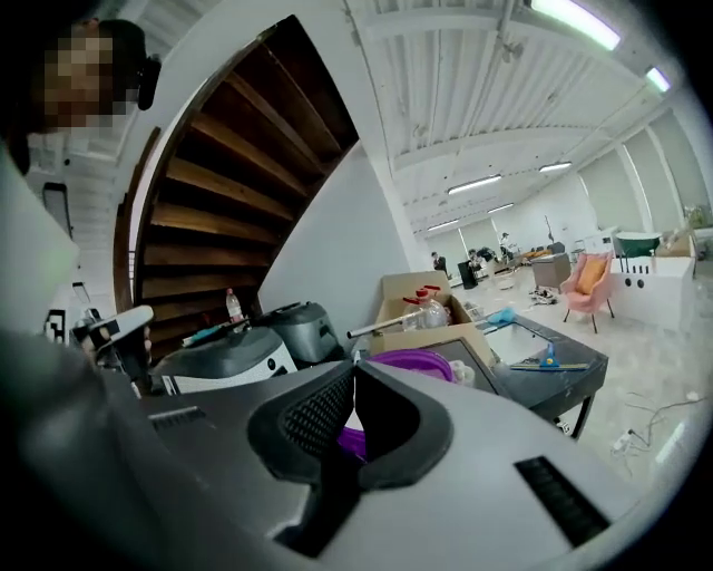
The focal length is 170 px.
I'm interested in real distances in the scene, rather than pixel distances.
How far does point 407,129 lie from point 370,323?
7.071 ft

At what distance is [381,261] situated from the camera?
4.966 ft

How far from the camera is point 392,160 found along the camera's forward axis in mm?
1688

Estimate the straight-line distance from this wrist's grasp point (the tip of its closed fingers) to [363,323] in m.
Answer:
1.52

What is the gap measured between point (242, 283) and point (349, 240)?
3.913 ft

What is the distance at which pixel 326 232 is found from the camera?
1.57 metres

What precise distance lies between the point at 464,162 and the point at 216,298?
13.125 feet

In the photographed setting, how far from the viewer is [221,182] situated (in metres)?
0.81

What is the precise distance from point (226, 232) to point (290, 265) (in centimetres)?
70.9

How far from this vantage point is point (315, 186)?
150.8 cm

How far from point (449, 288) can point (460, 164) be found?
2.51 meters

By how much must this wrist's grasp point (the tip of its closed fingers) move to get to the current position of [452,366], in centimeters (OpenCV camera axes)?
(17.6, 9.9, 14.7)

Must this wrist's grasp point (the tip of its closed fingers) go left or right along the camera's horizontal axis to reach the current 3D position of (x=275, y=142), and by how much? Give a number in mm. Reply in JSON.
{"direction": "left", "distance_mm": 553}

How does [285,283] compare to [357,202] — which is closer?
[357,202]

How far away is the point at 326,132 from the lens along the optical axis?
110.2 cm

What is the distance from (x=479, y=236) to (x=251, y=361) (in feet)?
20.45

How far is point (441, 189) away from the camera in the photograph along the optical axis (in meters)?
3.09

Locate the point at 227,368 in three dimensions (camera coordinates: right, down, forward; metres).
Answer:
(-0.433, 0.297, 0.445)

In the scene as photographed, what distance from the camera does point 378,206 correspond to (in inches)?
58.66

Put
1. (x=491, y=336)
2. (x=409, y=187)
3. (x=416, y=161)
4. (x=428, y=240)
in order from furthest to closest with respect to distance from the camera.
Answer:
1. (x=428, y=240)
2. (x=409, y=187)
3. (x=416, y=161)
4. (x=491, y=336)

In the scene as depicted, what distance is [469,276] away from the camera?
5.00m

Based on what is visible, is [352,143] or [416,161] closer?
[352,143]

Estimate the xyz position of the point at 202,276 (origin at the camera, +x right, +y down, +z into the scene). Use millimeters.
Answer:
(-1342, -37, 1156)

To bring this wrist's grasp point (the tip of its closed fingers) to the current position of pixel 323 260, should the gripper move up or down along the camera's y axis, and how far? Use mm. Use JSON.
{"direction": "up", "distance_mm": 245}

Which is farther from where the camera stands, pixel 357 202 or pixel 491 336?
pixel 357 202

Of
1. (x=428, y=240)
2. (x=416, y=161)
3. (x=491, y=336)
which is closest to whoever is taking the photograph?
(x=491, y=336)

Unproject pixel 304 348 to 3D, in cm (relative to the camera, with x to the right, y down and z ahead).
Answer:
(-35.9, 47.0, 108.3)
